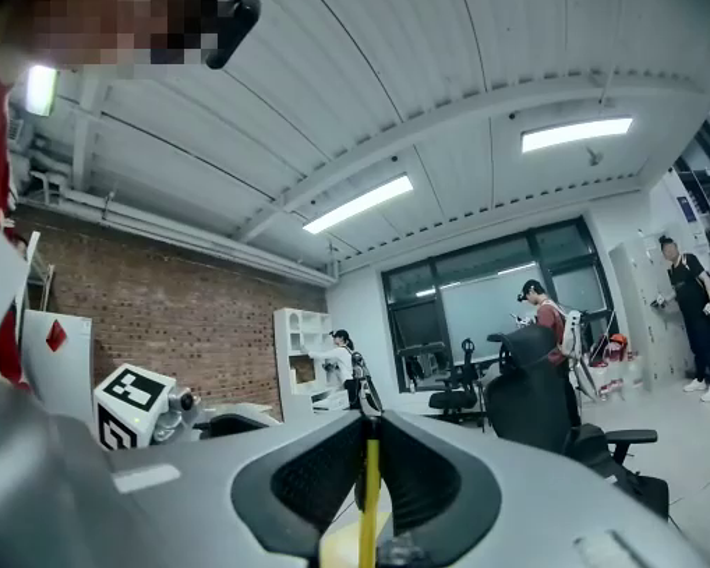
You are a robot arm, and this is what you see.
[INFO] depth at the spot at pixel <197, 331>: 1.98 m
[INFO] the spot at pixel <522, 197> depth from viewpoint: 2.31 m
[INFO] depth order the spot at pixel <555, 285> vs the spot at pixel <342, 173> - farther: The spot at pixel <555, 285>
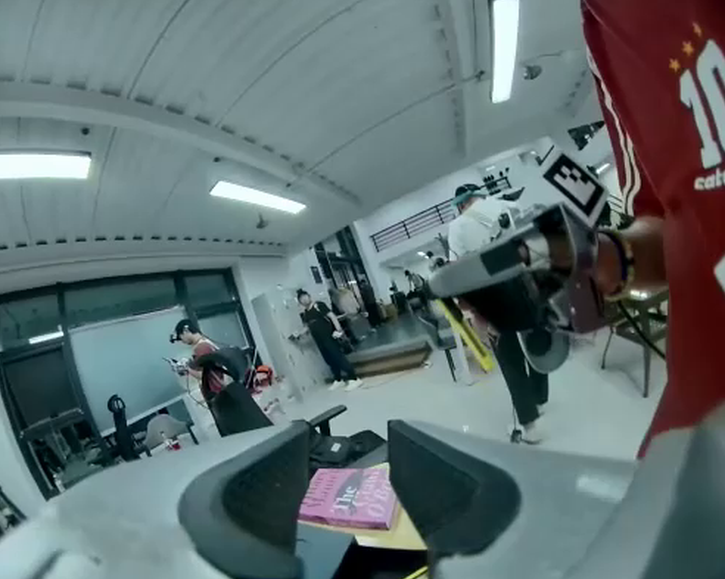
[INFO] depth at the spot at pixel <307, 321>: 3.50 m
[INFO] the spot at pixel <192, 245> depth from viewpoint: 2.62 m
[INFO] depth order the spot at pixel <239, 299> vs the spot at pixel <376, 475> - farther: The spot at pixel <239, 299>
